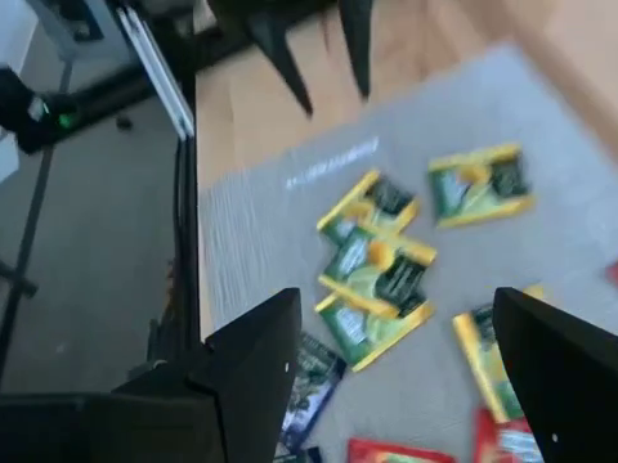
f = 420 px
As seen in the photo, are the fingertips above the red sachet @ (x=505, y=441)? Yes.
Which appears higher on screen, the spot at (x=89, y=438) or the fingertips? The fingertips.
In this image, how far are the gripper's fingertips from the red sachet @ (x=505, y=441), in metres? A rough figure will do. 0.20 m.
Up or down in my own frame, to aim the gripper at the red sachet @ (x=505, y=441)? Down.
